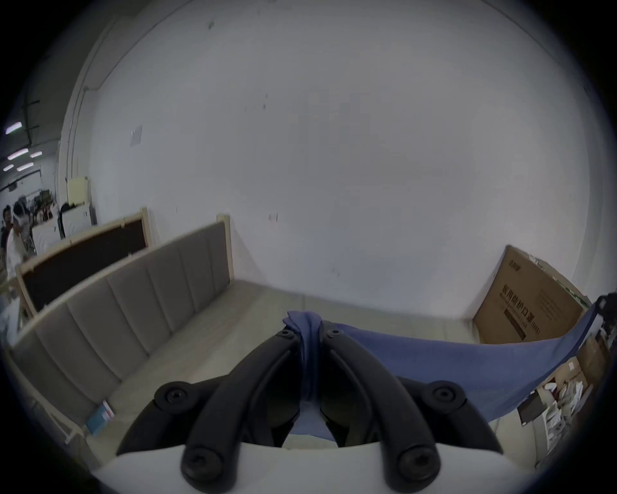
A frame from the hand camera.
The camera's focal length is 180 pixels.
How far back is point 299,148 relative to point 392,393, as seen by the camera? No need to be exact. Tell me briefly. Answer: 65 centimeters, approximately.
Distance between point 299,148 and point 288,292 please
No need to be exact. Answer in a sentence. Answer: They're about 70 centimeters apart.
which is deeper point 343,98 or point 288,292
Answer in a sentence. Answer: My answer is point 288,292.
